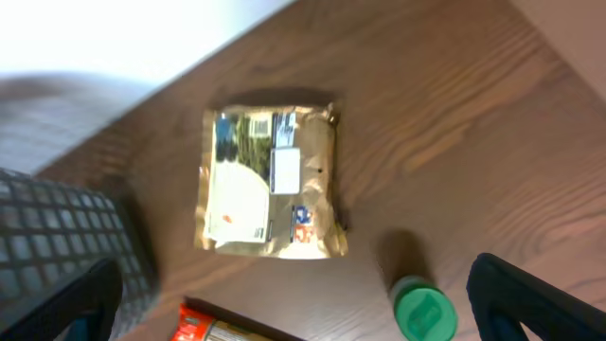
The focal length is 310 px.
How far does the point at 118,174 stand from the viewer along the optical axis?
21.67 inches

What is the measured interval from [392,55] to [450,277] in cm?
33.7

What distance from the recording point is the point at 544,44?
1.434 ft

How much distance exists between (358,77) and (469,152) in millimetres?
199

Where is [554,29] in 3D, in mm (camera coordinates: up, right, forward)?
(200, 365, 437)

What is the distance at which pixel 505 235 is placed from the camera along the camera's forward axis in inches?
16.21

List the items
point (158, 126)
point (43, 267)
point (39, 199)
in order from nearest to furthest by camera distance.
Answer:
point (43, 267)
point (39, 199)
point (158, 126)

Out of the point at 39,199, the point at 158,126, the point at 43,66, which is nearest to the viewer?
the point at 39,199

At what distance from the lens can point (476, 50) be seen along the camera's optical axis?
17.89 inches

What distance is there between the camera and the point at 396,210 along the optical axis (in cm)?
44.5

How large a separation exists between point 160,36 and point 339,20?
0.284 meters

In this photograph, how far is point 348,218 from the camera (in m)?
0.457

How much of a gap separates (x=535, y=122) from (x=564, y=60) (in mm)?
99

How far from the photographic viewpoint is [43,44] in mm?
388

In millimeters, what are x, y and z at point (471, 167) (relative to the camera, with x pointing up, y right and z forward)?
(3, 242, 433)

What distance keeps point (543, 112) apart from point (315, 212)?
0.347m

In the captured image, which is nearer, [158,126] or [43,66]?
[43,66]

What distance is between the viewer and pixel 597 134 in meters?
0.407

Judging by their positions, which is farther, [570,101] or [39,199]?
[570,101]

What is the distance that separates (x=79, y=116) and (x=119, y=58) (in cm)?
14.5

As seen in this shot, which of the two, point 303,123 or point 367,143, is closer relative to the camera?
point 303,123

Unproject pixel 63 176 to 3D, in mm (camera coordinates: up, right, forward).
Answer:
(-14, -447, 575)

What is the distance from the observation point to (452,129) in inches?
17.54
